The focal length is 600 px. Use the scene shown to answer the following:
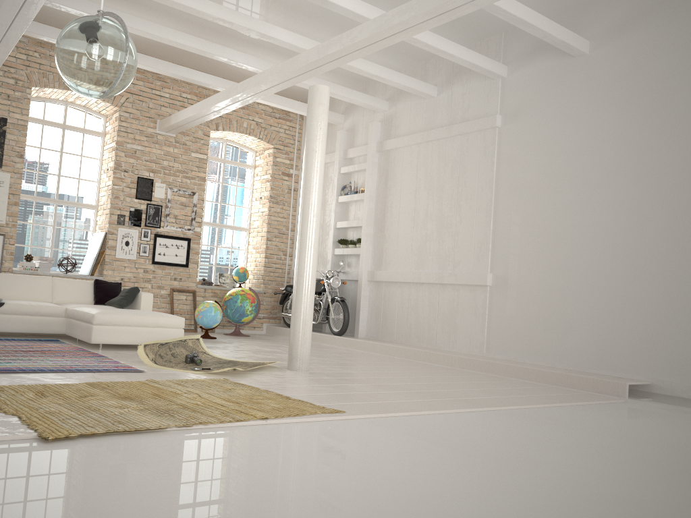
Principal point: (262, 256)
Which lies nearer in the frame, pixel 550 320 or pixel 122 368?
pixel 122 368

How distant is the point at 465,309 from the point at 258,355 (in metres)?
3.17

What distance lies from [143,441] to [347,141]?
29.3 ft

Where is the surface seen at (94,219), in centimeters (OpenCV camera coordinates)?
(-298, -64, 1066)

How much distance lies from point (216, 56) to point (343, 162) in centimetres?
354

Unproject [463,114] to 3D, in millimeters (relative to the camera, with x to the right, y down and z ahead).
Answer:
(3015, -2121, 9009)

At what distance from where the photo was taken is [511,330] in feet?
26.3

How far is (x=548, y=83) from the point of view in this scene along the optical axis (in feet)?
26.0

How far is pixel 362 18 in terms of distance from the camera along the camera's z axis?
706cm

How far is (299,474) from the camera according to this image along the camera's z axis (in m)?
2.76

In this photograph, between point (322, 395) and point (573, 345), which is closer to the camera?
point (322, 395)

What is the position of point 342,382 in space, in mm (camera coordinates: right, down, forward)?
(773, 1221, 5819)

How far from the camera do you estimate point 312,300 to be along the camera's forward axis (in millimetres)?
6452

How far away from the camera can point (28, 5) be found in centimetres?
606

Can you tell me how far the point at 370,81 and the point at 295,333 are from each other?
6.15 m

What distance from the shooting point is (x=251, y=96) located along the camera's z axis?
27.4 ft

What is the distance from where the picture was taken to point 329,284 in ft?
34.8

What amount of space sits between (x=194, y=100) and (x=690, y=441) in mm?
8996

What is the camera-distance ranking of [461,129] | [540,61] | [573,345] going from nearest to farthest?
[573,345] → [540,61] → [461,129]

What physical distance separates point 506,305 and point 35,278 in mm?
6405

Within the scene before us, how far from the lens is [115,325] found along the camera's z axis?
22.6 ft

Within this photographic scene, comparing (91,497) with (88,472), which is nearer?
(91,497)

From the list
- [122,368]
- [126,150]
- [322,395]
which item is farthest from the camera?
[126,150]
